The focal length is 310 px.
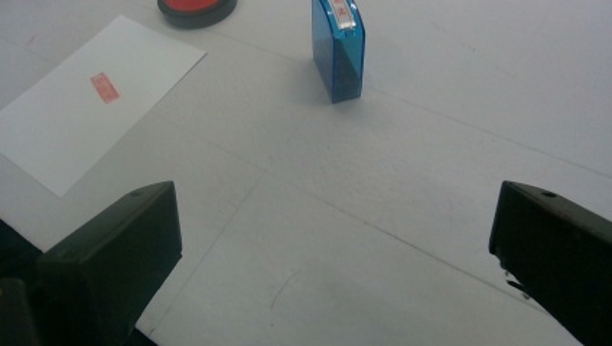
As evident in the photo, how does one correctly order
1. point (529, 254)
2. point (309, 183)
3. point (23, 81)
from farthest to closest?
point (23, 81), point (309, 183), point (529, 254)

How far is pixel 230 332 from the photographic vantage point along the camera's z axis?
15.8 cm

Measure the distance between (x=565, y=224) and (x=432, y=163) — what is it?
12.7cm

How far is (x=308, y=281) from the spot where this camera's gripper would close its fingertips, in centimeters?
7.4

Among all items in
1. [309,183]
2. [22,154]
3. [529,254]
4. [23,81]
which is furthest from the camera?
[23,81]

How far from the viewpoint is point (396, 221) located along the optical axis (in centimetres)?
17.7

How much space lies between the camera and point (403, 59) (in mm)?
235

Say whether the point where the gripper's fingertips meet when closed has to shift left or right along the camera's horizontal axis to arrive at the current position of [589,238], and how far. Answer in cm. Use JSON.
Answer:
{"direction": "right", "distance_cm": 4.8}

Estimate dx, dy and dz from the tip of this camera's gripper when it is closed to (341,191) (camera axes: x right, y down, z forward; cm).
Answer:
(1.3, 0.5, 7.6)

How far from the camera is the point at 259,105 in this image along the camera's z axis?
22.4cm

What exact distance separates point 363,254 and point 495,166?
0.098 m

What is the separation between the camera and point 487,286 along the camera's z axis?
0.157 meters

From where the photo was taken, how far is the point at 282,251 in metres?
0.174

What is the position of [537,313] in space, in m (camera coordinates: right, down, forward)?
(0.112, 0.068, 0.150)

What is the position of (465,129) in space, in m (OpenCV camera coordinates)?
(0.103, -0.028, 0.202)

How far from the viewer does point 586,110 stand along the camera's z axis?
0.202m

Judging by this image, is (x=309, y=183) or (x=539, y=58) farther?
(x=539, y=58)

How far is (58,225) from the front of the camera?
193 mm

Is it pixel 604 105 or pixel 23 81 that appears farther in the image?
pixel 23 81

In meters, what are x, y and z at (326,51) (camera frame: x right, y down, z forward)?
(0.014, -0.077, 0.197)

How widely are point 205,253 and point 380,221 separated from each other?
10.0 centimetres

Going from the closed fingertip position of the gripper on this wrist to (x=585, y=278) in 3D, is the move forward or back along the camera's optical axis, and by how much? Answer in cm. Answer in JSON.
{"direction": "back", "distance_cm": 4.9}

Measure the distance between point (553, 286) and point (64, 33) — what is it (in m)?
0.378

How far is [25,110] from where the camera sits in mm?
240

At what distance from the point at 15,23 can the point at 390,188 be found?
370mm

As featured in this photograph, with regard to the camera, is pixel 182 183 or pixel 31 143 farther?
pixel 31 143

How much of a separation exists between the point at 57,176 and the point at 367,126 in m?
0.211
